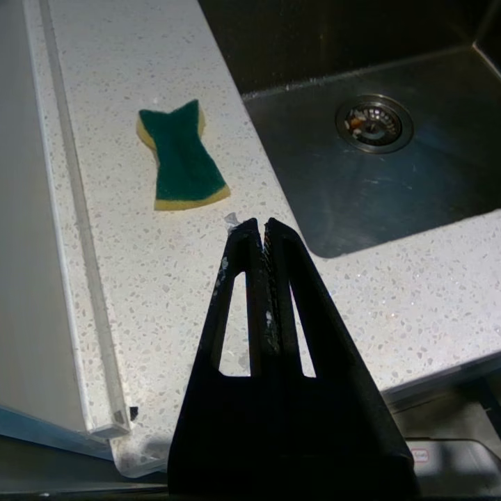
- Suppose a cable pulls the sink drain and the green-and-yellow scrubbing sponge toward the lens at the same speed. Does the green-and-yellow scrubbing sponge arrive first? Answer in JSON.
- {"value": "yes"}
- Cutting the photo along a vertical line between the sink drain and the green-and-yellow scrubbing sponge, which half, right or left, would the green-and-yellow scrubbing sponge end up in? Answer in JSON.
- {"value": "left"}
- If I poke the sink drain on its right side, will it slide toward the centre of the photo? Answer in JSON.
- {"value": "yes"}
- In a depth image where larger numbers mean farther from the camera, which would have the smaller value, the green-and-yellow scrubbing sponge or the sink drain? Answer in JSON.
- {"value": "the green-and-yellow scrubbing sponge"}
